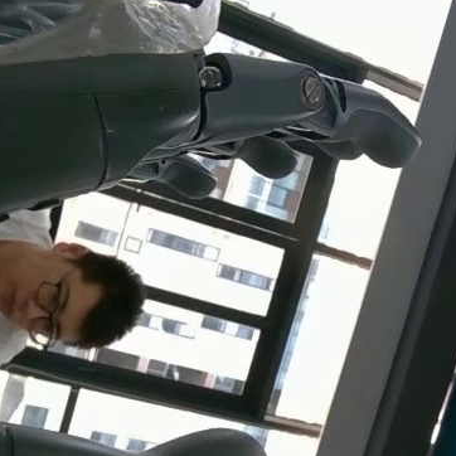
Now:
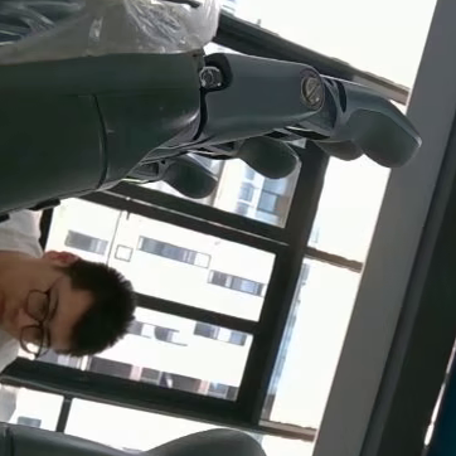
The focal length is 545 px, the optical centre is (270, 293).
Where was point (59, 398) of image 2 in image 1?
[67, 388]
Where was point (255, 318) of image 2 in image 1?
[262, 312]
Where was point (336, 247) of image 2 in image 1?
[346, 244]
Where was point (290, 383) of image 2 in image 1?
[296, 378]
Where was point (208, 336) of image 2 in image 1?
[215, 330]
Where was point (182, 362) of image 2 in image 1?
[188, 354]
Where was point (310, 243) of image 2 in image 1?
[320, 239]
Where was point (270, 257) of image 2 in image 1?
[279, 252]
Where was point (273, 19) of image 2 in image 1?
[287, 14]
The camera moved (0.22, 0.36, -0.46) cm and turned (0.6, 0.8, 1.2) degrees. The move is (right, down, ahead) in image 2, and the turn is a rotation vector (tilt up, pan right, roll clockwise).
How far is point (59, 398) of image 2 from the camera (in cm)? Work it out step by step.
In image 1: (67, 388)
Lens distortion: small
Without the rotation = (67, 388) rotated by (-0.6, -0.8, -1.2) degrees = (60, 399)
Shift in x = 60 − 59 = 1 px, too small to triangulate
Estimated depth ≈ 224.8 cm
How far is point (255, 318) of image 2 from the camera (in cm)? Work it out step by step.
In image 1: (262, 312)
Lens distortion: small
Without the rotation = (262, 312) rotated by (-0.6, -0.8, -1.2) degrees = (255, 318)
Shift in x = 255 − 255 = 0 px, too small to triangulate
Estimated depth ≈ 236.6 cm
